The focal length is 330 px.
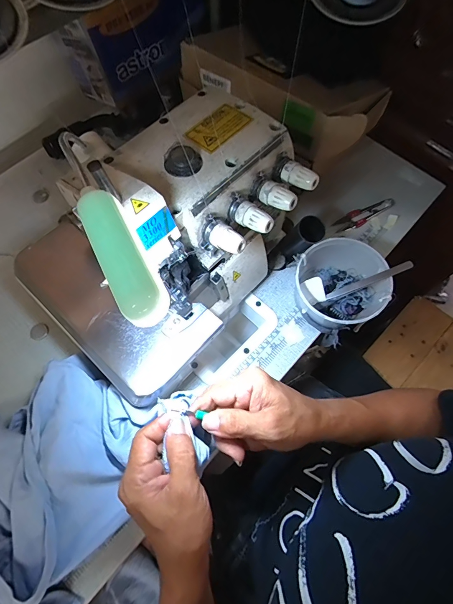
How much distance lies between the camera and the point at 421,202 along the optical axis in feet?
1.854

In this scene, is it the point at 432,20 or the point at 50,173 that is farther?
the point at 50,173

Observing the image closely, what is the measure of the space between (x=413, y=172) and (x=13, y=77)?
0.682 m

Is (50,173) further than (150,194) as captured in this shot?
Yes

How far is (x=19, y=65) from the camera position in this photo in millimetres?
551

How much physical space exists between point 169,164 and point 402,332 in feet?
1.930

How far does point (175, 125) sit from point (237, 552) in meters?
0.438

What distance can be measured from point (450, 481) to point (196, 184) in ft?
0.995

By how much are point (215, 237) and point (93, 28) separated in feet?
1.387

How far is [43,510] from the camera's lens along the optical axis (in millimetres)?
319

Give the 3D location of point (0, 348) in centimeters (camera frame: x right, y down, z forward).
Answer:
(-29.5, 6.1, 43.6)

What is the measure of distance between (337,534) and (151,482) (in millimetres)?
150

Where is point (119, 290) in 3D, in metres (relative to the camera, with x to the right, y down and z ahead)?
(-0.052, -0.006, 0.164)

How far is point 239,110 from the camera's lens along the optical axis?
339 mm

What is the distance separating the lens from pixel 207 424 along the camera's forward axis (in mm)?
273

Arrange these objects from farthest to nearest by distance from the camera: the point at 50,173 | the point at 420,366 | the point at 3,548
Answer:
the point at 420,366 > the point at 50,173 > the point at 3,548

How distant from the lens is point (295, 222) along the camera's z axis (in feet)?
1.691

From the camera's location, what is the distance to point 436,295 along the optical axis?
97.6 cm

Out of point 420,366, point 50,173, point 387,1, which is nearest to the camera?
point 387,1

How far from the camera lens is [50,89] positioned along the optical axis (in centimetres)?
60.0

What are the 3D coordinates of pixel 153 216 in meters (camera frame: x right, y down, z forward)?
(-0.058, -0.068, 0.268)

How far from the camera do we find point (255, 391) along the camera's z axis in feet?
0.896
